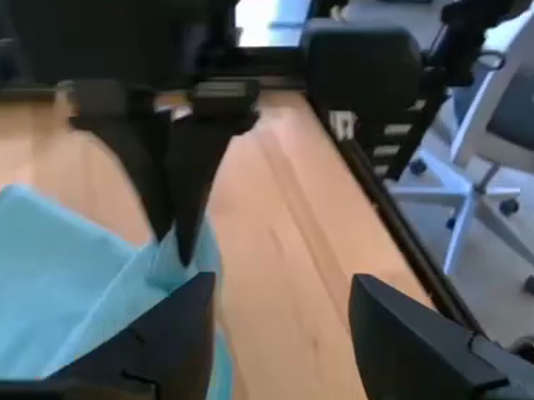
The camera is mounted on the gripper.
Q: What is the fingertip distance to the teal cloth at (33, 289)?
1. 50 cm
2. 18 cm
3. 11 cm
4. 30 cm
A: 4
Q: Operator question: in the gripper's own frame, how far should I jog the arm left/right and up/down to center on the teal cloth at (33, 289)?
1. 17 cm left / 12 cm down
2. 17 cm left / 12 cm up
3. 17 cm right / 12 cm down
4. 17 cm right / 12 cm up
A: 1
